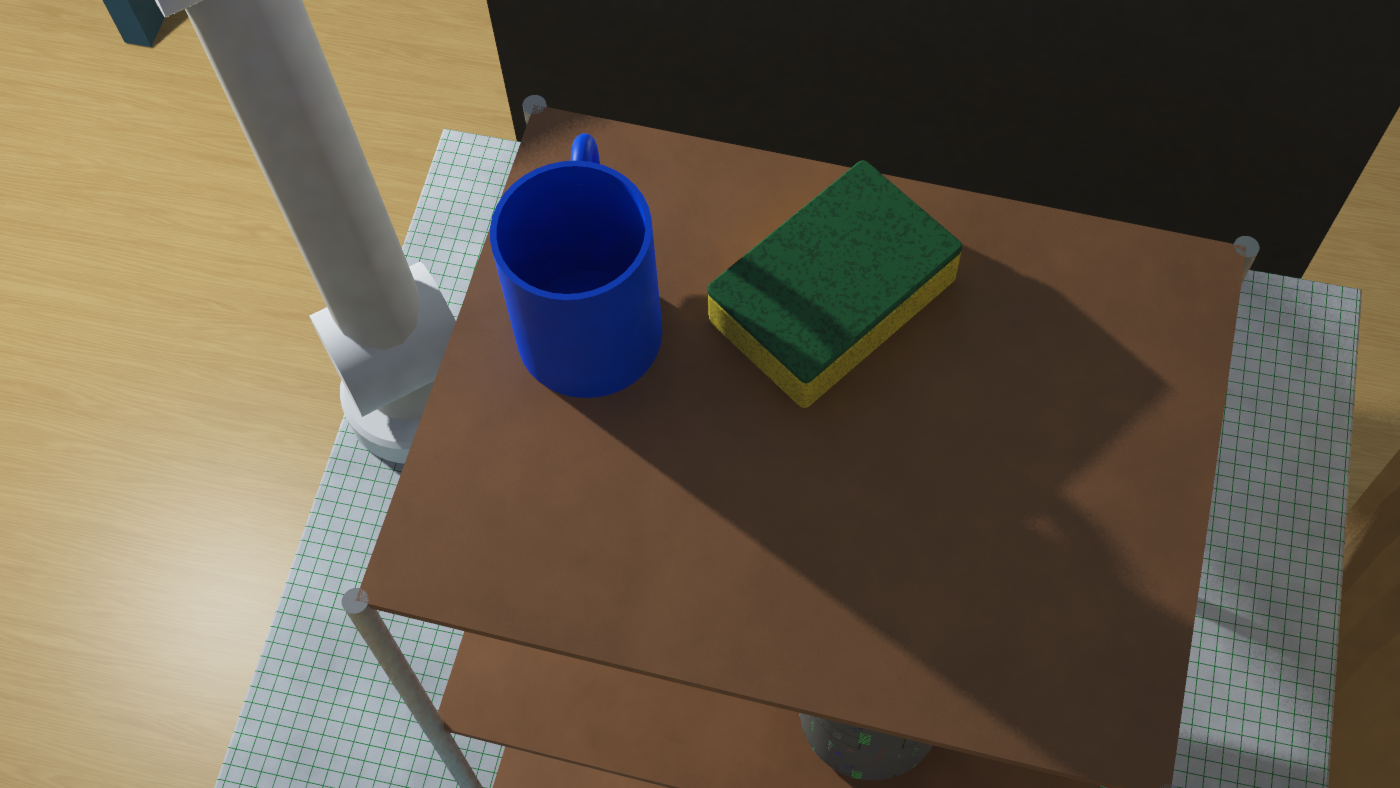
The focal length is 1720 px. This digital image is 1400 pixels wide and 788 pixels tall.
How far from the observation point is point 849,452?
2.704 ft

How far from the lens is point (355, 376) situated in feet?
3.927

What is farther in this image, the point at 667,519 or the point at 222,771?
the point at 222,771

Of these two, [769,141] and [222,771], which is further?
[769,141]

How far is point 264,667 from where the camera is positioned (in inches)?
49.00

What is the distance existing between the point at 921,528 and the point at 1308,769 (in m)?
0.537

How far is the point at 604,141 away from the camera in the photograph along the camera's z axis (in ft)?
2.974

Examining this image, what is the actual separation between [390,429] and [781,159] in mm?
498

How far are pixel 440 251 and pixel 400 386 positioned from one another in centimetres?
20.7

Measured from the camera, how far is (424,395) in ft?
4.157

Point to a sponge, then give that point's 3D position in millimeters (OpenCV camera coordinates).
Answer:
(833,282), at (64, -53, 827)

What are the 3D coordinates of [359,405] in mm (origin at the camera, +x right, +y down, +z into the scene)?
(-239, 8, 1211)

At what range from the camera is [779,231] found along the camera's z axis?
840 mm

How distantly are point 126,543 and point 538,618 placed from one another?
134.1 cm

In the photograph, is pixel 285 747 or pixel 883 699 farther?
pixel 285 747

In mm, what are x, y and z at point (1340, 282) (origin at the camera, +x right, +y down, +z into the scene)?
(781, -136, 2101)

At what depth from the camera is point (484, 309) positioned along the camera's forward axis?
0.864 metres

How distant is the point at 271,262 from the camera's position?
2155 millimetres
